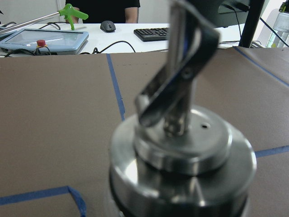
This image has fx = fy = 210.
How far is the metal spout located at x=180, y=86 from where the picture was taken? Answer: 0.12 metres
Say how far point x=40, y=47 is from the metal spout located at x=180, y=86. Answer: 0.75 metres
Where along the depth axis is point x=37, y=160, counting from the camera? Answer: 0.27 metres
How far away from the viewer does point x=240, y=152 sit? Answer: 0.14 metres
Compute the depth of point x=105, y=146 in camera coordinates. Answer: 0.30 metres
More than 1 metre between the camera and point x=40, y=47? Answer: No
